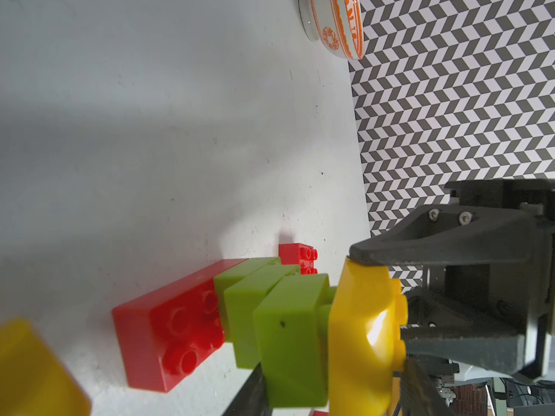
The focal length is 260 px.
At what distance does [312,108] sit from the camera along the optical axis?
32.1 cm

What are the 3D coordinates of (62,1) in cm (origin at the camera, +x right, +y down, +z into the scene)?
(-7.3, -6.7, 10.7)

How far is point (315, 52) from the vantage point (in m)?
0.358

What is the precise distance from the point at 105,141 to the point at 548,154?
69.5 cm

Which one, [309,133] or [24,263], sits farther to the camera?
[309,133]

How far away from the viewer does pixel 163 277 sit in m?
0.131

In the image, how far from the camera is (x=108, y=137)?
0.116 m

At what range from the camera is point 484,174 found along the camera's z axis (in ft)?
1.670

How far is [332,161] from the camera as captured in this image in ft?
1.229

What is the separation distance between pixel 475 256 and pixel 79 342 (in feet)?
0.497

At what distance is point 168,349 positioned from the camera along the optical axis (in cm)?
10.5

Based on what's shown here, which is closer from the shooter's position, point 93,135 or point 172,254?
point 93,135

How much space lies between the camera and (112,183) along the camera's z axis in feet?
0.378

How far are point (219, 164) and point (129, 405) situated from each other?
0.381 feet

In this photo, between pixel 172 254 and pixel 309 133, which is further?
pixel 309 133

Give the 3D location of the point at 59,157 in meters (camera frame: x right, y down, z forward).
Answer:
(-0.071, -0.016, 0.101)

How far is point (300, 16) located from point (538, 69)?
0.477 metres
